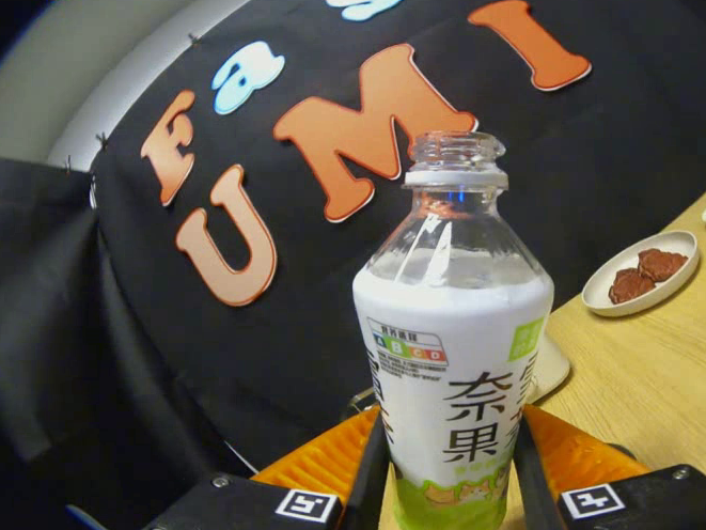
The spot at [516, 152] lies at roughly 55.8 centimetres from the camera.
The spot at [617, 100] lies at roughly 47.6 centimetres from the camera.
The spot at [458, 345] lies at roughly 7.9 centimetres from the camera.
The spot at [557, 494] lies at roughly 6.3 centimetres from the camera.
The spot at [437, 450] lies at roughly 9.5 centimetres from the camera.
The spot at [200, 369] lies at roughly 85.2 centimetres from the camera.
